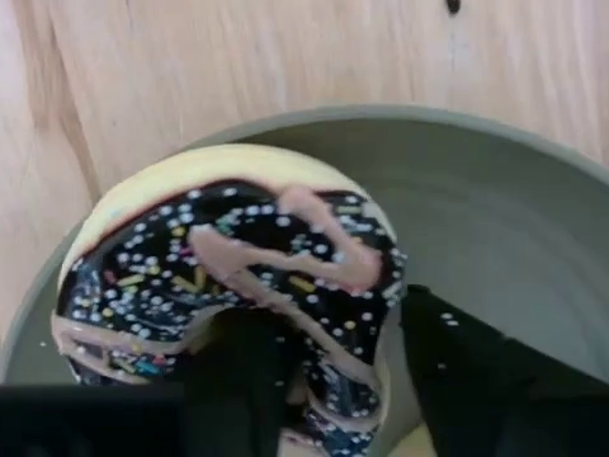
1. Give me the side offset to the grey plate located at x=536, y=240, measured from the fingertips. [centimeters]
right by 4.9 cm
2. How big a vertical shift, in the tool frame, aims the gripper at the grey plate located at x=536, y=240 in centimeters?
up by 1.6 cm
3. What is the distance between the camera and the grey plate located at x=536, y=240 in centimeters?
10.6 cm
